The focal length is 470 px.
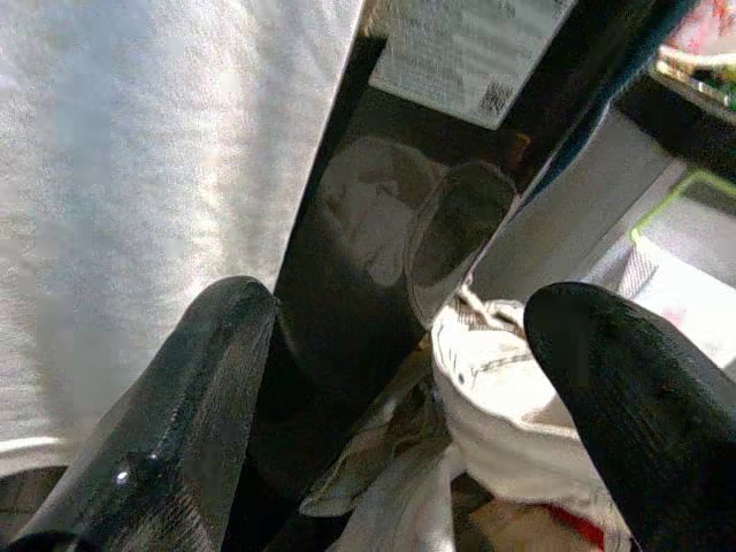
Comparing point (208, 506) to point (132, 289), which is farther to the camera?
point (132, 289)

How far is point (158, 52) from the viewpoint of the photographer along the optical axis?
0.12 metres

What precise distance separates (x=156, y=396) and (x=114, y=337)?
144 mm

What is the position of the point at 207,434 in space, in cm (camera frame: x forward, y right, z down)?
(6.5, -2.2, 2.3)

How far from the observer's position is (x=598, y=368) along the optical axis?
0.08 meters

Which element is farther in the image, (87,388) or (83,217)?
(87,388)

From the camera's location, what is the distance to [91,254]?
16.0cm

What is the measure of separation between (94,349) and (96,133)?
9.9 cm

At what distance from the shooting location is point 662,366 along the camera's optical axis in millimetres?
67

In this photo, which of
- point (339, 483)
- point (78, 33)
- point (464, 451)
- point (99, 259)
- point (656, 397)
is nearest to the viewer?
point (656, 397)

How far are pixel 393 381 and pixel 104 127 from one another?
217 millimetres

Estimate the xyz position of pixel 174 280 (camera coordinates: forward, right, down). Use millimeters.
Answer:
(167, -69, 4)

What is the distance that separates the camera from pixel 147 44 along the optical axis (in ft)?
0.38

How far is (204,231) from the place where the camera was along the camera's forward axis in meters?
0.16

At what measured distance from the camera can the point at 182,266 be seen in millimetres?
164

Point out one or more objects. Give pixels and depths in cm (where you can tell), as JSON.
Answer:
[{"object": "pale crumpled cloth", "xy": [507, 390]}, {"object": "washing machine", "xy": [369, 265]}, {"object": "white garment", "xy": [150, 148], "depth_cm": 13.5}]

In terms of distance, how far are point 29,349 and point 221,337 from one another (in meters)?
0.17

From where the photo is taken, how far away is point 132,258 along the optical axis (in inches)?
6.30
